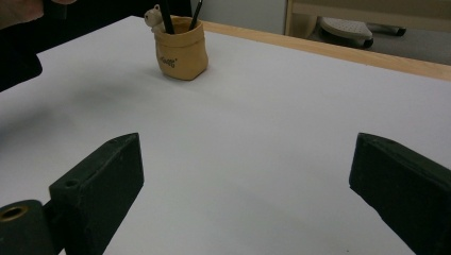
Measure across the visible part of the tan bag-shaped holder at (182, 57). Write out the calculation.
Physical span ≈ 10.3 cm
Edges: (176, 17), (185, 78)
Apparent span = √((185 − 176)² + (78 − 17)²) = 62 px
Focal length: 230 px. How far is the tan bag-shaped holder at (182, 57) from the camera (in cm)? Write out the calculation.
Distance = focal length × physical span / apparent span = 230 × 10.3 / 62 = 38.2 cm
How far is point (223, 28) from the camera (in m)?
0.580
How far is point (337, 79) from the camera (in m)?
0.348
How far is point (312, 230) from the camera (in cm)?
19.1
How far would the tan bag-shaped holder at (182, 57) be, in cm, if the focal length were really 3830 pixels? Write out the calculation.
Distance = focal length × physical span / apparent span = 3830 × 10.3 / 62 = 636.3 cm
